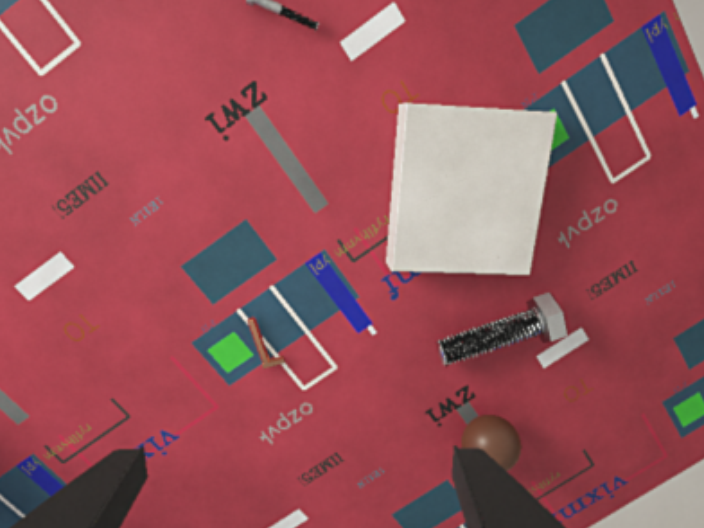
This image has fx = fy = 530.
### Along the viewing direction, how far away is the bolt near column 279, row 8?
It's roughly 30.3 cm from the lens.

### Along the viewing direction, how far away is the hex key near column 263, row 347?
It's roughly 35.8 cm from the lens.

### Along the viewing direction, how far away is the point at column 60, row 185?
It's roughly 32.2 cm from the lens.

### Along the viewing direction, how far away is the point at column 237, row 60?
It's roughly 31.4 cm from the lens.

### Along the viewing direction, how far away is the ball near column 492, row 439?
It's roughly 36.1 cm from the lens.

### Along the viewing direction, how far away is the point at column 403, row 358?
It's roughly 37.7 cm from the lens.

